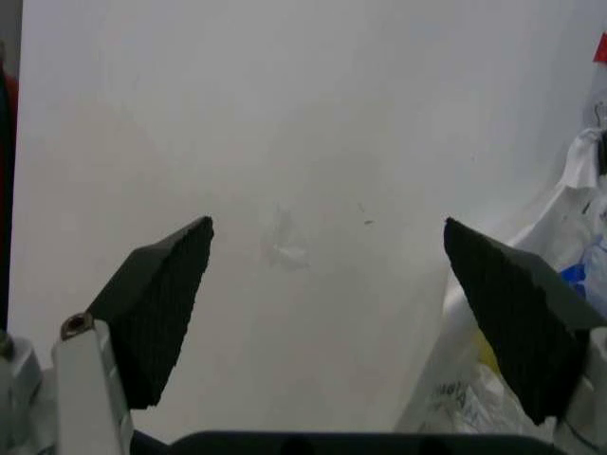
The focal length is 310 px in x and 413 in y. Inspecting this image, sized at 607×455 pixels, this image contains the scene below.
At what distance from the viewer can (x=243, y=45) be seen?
1.369 ft

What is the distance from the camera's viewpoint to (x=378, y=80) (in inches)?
16.07

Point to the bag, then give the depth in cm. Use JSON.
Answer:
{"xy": [569, 218], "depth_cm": 39.7}

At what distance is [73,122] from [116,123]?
69 mm

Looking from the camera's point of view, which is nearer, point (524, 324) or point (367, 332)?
point (524, 324)

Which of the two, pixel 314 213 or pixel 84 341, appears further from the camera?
pixel 314 213

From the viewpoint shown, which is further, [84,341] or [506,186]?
[506,186]

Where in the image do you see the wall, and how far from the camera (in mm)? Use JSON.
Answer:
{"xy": [285, 115], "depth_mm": 427}

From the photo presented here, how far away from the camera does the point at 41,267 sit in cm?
50.5

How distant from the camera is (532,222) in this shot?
399 mm

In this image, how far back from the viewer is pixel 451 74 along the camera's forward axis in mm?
399

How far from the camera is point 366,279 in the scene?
1.488 ft

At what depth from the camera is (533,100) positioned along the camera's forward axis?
395 millimetres

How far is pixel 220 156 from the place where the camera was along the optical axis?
44.6 cm

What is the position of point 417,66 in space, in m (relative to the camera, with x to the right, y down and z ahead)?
(0.153, -0.160, 0.401)

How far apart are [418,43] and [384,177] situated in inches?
5.35

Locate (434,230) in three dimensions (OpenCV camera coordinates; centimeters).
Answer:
(18.9, 0.1, 43.3)

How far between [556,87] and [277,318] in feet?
1.46

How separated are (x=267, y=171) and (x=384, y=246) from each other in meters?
0.19
